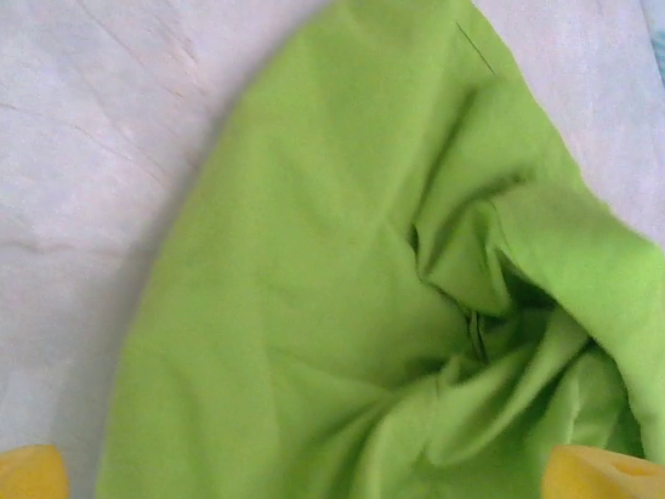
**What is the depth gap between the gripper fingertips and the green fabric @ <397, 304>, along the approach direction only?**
0.168 m

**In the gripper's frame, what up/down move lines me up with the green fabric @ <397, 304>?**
0.051 m down

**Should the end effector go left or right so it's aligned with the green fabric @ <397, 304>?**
Right

